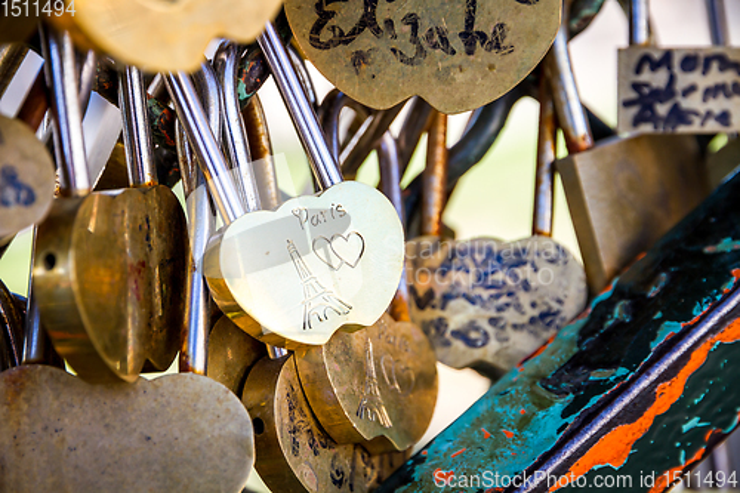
**Tell me the depth offset from point 185,332 to the engraved eiffel tower @ 372,393. Report lengths in inches. Just the number.**
1.2

**How much distance separates the camera from point 422,268, in inches? Just the number.**
12.3

**What is the distance between the camera and point 17,200, in inches? Just the number.**
6.5

**Camera-to-point 283,227 range, in inches? Just the number.**
7.7

